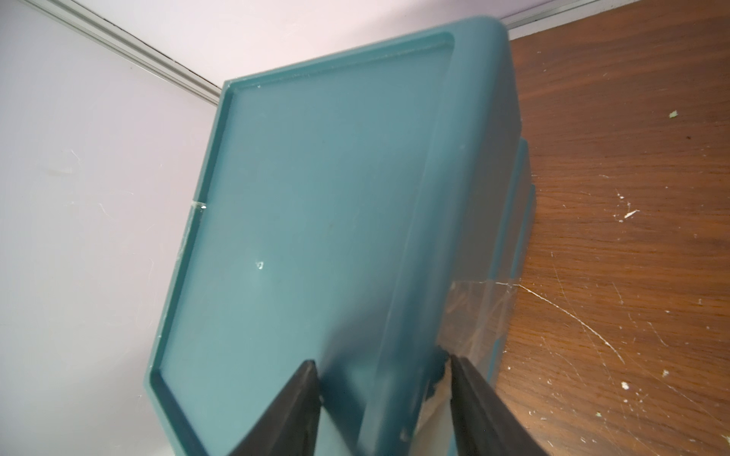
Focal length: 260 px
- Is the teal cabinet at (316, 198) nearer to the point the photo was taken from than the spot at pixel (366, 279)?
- nope
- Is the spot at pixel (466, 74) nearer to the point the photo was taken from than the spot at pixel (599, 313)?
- yep
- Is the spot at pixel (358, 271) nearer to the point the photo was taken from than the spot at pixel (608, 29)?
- yep
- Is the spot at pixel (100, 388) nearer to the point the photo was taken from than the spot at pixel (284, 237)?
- nope
